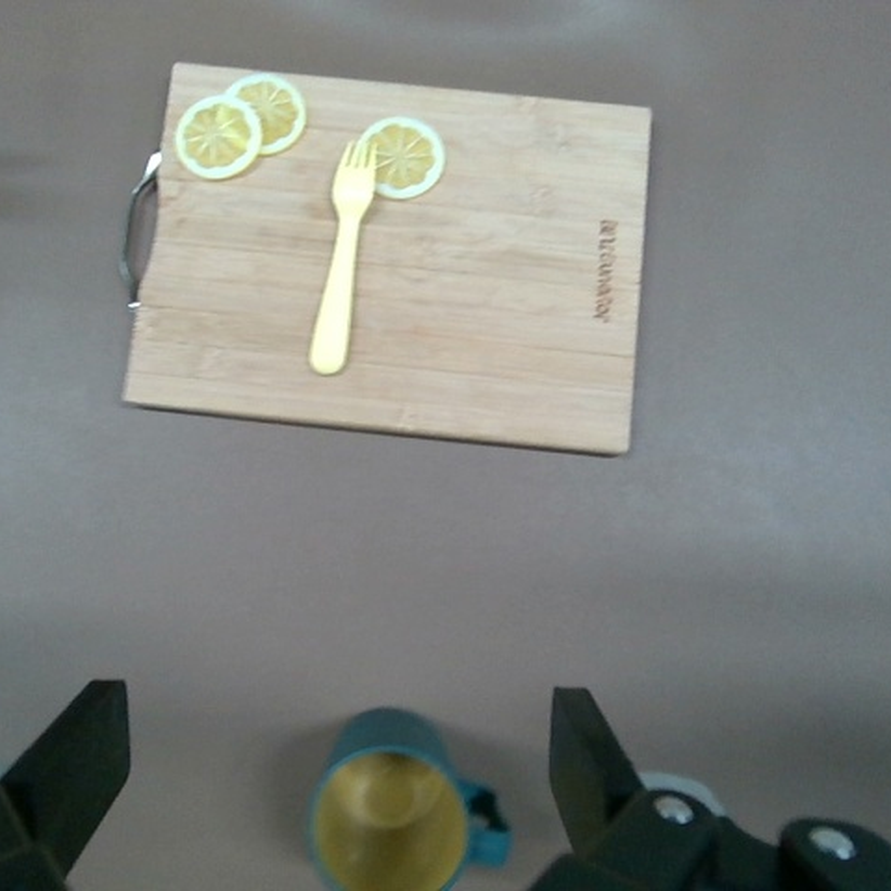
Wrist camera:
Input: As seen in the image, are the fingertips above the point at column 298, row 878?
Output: yes
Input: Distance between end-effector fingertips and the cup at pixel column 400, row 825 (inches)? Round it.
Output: 12
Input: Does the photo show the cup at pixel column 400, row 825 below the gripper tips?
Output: yes
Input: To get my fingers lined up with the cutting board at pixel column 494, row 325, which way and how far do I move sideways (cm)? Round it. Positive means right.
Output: 8
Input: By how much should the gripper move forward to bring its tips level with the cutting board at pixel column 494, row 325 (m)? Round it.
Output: 0.32
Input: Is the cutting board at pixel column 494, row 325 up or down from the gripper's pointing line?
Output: up
